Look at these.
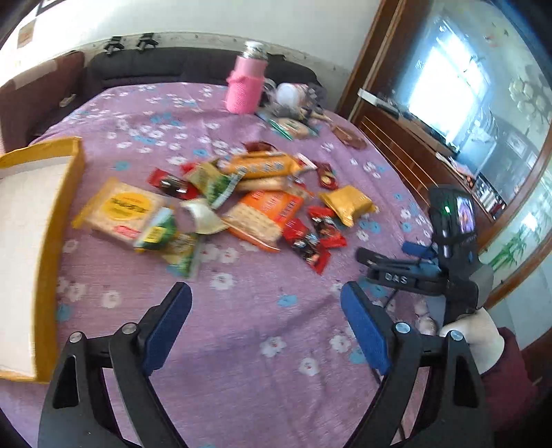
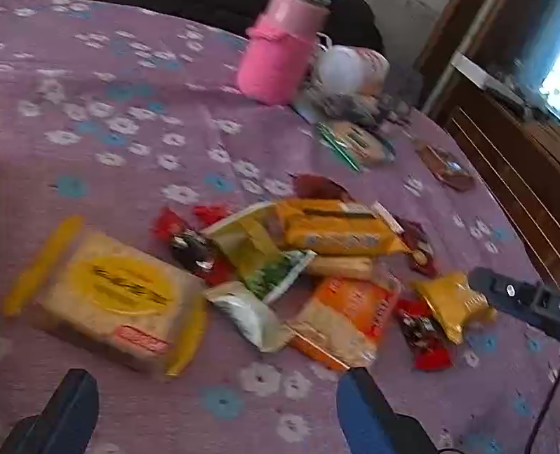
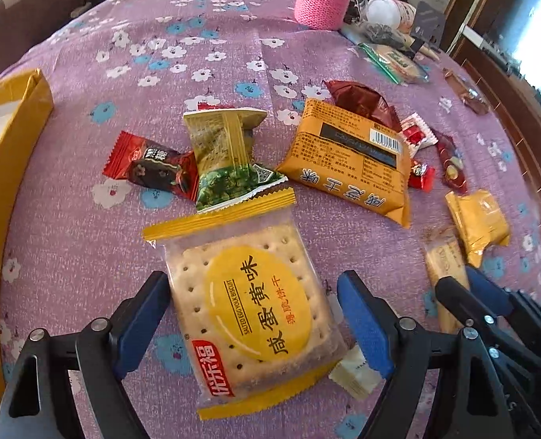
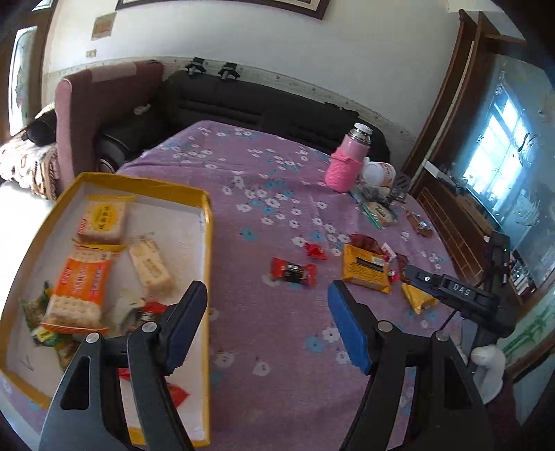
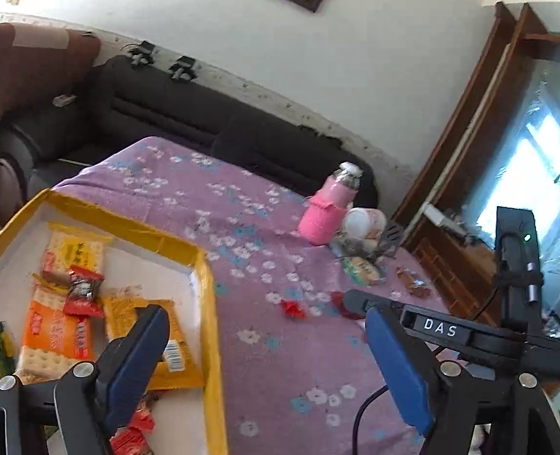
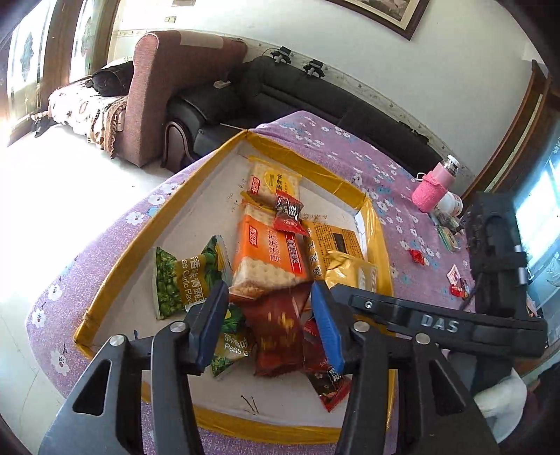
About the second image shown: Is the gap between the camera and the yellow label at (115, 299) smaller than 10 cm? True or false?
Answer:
false
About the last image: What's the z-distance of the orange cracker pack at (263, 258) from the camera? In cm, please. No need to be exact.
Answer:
16 cm
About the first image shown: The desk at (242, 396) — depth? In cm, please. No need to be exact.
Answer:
12 cm
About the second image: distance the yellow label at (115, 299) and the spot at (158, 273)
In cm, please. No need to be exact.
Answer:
3 cm
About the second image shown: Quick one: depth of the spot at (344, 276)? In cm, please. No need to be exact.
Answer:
32 cm
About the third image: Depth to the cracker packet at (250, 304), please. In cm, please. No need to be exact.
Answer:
10 cm
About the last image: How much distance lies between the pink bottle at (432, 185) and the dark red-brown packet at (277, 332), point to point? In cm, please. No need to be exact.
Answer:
58 cm
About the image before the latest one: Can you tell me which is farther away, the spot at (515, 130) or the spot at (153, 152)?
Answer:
the spot at (515, 130)
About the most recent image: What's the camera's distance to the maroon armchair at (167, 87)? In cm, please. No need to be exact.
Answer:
97 cm
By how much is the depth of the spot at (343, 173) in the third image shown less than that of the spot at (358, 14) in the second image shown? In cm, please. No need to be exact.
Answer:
144 cm
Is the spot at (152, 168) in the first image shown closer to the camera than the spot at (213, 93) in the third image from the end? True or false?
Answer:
true
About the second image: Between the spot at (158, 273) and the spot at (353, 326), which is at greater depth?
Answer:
the spot at (353, 326)
